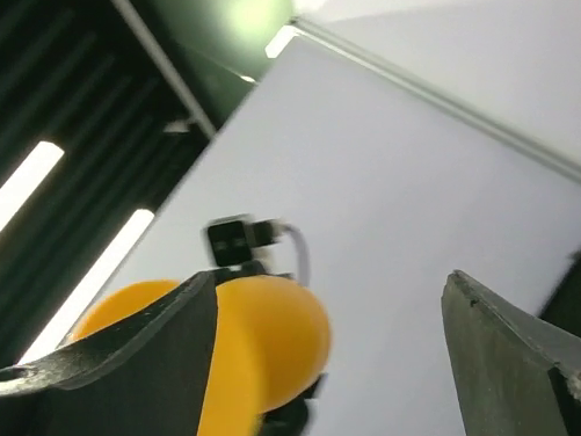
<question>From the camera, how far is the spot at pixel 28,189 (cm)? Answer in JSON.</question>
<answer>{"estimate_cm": 221.4}</answer>
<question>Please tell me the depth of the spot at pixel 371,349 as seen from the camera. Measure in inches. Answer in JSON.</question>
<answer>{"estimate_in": 36.0}</answer>
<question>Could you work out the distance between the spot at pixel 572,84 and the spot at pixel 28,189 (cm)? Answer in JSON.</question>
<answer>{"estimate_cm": 212.7}</answer>
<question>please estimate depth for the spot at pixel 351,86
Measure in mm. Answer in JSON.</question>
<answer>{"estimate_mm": 1066}</answer>
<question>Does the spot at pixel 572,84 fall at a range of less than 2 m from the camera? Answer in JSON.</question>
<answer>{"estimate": true}</answer>
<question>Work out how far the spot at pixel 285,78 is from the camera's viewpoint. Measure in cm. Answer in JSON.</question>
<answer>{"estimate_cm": 109.8}</answer>
